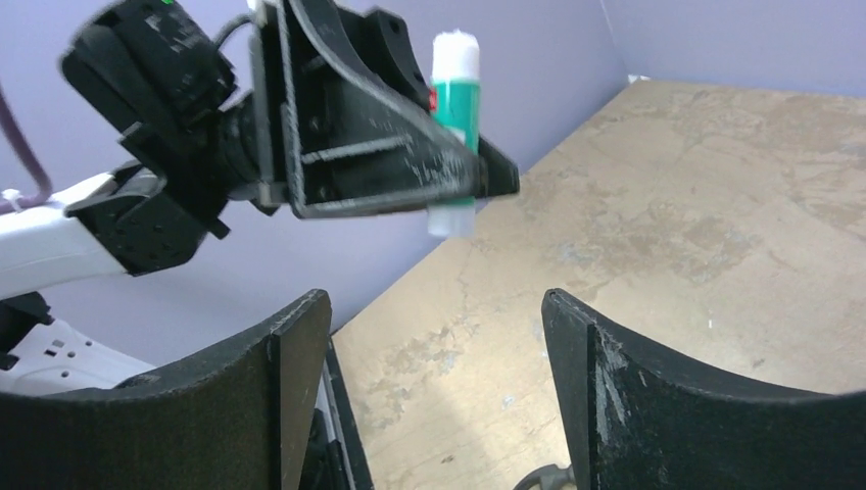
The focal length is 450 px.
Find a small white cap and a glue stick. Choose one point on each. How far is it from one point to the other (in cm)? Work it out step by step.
Small white cap: pixel (449, 218), depth ≈ 16.6 cm
Glue stick: pixel (455, 79), depth ≈ 16.3 cm
Gap across the image ≈ 5.2 cm
Depth gap = 16.6 - 16.3 = 0.3 cm
Distance = sqrt(gap across the image^2 + depth gap^2) = sqrt(5.2^2 + 0.3^2) = 5.2 cm
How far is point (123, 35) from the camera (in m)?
0.20
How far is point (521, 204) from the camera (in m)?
0.71
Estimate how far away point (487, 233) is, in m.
0.71
